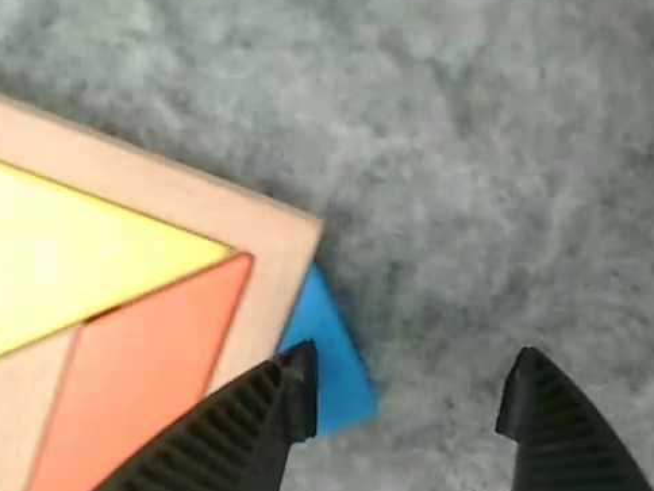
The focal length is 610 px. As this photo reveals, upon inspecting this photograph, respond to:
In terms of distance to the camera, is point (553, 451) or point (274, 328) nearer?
point (553, 451)

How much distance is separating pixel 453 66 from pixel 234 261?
0.177 ft

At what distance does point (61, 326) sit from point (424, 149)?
2.99 inches

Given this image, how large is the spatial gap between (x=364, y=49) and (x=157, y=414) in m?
0.080

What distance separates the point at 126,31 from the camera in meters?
0.112

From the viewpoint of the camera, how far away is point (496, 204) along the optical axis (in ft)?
0.395

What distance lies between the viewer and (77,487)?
0.123 metres

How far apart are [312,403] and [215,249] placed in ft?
0.112

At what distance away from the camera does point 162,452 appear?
92mm

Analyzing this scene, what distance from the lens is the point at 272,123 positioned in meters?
0.116

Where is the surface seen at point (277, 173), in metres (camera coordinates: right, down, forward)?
(-0.009, -0.014, 0.118)

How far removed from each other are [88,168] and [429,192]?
0.063 metres

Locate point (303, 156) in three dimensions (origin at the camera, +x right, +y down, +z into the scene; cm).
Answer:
(-0.5, -1.7, 11.7)

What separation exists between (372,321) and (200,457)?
4.7 cm

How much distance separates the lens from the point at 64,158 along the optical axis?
108 mm

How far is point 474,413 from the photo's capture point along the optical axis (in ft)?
0.431

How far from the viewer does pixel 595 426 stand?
0.098 m

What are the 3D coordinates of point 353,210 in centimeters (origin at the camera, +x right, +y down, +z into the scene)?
(0.5, -0.7, 12.0)

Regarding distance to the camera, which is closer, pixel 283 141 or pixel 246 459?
pixel 246 459

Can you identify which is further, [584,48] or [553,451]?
[584,48]

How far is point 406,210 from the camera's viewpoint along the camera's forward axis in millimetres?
120
